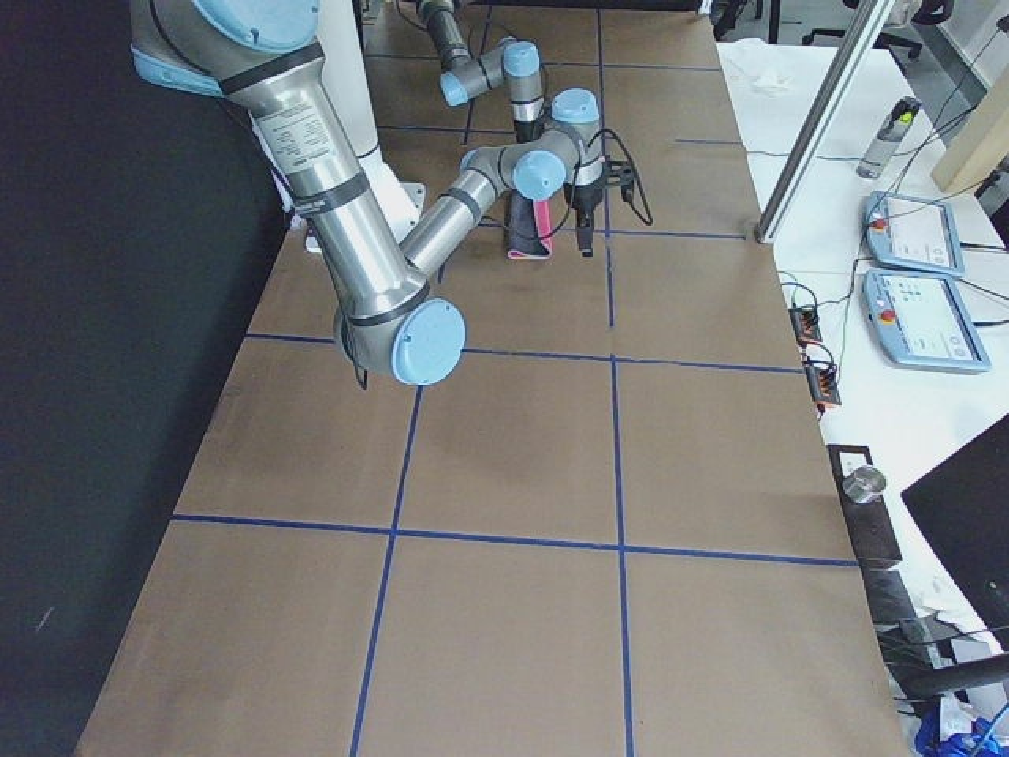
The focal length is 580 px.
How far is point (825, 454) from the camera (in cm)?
111.7
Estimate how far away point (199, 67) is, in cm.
63.0
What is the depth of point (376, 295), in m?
0.729
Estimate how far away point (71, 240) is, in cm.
84.3
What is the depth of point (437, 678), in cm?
89.3
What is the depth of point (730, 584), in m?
0.975
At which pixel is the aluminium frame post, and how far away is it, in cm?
(820, 139), 118.4 cm
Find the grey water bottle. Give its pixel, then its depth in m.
(896, 125), 1.650 m
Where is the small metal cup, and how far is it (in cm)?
(860, 484), 108.3 cm
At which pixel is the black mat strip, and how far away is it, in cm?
(875, 541), 105.2 cm
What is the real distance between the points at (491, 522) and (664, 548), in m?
0.304
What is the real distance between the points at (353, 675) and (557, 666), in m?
0.313
